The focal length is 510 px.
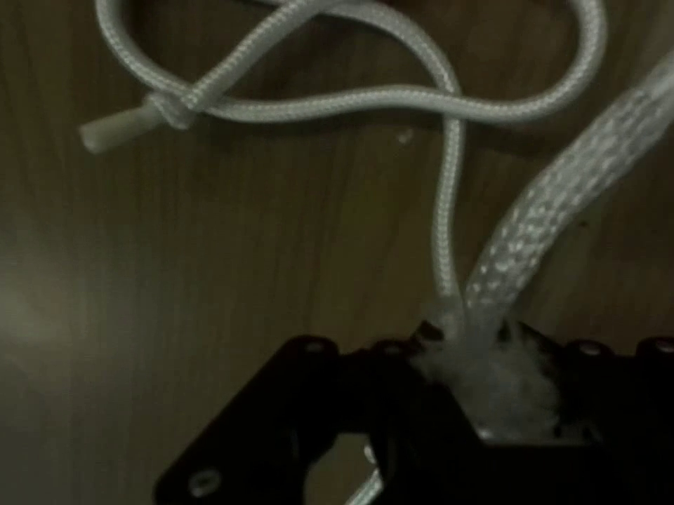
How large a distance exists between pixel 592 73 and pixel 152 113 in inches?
5.39

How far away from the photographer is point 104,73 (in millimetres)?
165

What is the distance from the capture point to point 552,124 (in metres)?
0.160

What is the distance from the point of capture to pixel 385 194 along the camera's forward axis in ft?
0.567

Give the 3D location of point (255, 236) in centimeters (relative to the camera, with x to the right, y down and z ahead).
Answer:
(-2.8, -0.6, 18.2)

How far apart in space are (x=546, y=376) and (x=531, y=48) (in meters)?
0.099

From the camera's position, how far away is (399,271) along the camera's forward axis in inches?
7.20

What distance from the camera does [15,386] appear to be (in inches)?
8.46

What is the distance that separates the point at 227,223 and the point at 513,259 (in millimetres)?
96

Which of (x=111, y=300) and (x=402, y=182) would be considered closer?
(x=402, y=182)

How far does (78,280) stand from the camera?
19.4 cm

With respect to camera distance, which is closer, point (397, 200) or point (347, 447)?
point (347, 447)

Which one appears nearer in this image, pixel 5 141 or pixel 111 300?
pixel 5 141

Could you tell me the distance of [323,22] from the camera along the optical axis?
155mm

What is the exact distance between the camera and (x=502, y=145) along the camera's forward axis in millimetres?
163

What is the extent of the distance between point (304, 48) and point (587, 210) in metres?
0.107

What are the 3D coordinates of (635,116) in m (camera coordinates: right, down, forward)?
(0.081, -0.037, 0.136)
